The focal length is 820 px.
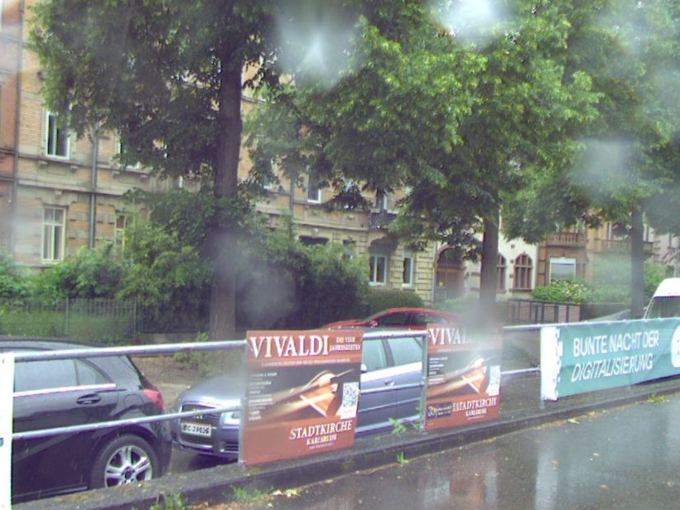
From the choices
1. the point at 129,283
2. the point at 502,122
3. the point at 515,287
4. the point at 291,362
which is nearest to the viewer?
the point at 291,362

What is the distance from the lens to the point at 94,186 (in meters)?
28.5

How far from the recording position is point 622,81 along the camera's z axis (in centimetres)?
2390

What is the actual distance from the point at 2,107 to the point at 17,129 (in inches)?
33.5

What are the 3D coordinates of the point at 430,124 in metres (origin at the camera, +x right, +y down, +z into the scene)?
(1.24, -1.78, 12.13)

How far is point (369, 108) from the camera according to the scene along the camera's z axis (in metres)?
12.3

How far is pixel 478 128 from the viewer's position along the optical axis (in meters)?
15.1

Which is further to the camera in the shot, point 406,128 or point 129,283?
point 129,283

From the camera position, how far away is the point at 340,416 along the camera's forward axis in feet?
29.1

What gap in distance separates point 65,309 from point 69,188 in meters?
8.49

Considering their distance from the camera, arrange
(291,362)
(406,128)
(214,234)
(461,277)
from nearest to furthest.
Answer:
(291,362) → (406,128) → (214,234) → (461,277)

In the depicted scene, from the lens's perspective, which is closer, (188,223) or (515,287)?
(188,223)

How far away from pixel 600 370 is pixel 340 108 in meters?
5.31

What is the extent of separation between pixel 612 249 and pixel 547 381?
183 feet

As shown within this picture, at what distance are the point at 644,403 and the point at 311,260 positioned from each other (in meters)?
18.5

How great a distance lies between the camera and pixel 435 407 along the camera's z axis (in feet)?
22.3

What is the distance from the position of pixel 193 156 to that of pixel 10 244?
1290 cm

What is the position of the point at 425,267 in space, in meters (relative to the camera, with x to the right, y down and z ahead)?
(4.41, 0.63, 44.91)

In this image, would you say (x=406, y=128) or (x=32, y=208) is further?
(x=32, y=208)

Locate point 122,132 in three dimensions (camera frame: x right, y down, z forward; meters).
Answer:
(-4.97, -2.72, 18.40)

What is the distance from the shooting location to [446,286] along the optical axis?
46.6 m

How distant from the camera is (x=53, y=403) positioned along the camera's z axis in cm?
612

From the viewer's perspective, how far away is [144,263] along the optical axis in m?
23.1
